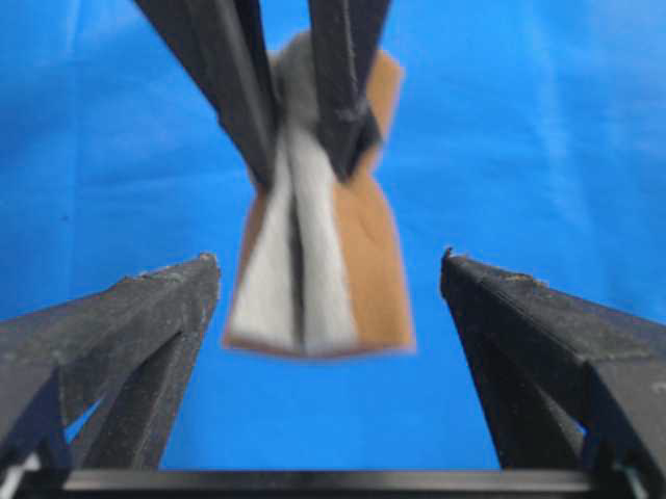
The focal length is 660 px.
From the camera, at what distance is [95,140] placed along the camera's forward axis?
38.1 centimetres

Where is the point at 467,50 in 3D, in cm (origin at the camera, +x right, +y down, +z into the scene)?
(8.0, -10.6, 35.9)

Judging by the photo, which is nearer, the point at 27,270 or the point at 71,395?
the point at 71,395

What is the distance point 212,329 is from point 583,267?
183 mm

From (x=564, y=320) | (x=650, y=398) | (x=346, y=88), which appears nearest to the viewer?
(x=650, y=398)

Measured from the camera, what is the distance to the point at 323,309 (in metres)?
0.14

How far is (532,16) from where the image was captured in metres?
0.36

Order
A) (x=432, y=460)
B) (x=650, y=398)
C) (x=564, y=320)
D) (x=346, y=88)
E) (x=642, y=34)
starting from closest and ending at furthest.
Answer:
(x=650, y=398) < (x=564, y=320) < (x=346, y=88) < (x=432, y=460) < (x=642, y=34)

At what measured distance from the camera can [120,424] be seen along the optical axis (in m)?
0.13

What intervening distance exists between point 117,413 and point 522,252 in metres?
0.24

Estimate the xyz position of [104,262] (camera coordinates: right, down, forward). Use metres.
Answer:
(-0.116, 0.009, 0.356)

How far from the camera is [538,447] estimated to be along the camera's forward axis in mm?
123

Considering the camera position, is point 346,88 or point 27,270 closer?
point 346,88

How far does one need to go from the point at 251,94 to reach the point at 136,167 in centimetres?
24.4

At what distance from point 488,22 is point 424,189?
10.5 cm

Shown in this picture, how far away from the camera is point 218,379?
0.33 meters

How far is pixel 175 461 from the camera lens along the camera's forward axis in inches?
12.47

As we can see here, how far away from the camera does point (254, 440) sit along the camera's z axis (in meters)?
0.31

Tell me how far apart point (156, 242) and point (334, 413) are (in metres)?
0.13

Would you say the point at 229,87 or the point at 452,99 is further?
the point at 452,99

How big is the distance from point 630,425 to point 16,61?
42.0 centimetres

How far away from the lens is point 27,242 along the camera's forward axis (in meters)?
0.37

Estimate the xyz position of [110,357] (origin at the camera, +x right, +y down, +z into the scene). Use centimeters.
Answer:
(-3.3, 1.7, 10.3)
